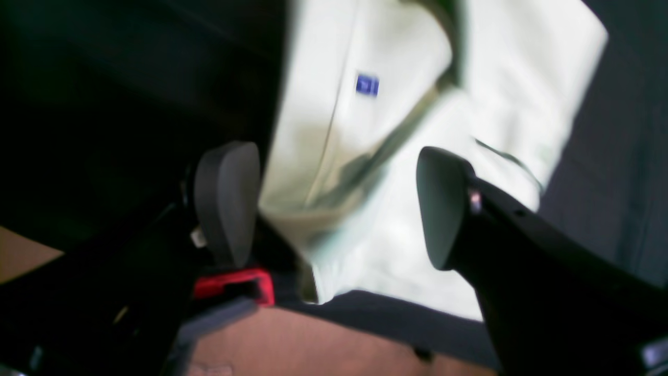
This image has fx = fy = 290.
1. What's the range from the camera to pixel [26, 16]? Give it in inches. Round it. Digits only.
6
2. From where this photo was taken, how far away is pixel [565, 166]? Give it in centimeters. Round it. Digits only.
26
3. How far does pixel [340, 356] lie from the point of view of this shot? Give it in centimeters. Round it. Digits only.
114
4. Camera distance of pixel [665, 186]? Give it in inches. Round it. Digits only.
12
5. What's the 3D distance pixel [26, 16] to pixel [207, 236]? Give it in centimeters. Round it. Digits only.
17
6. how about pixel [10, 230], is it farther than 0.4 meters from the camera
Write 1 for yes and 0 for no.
0
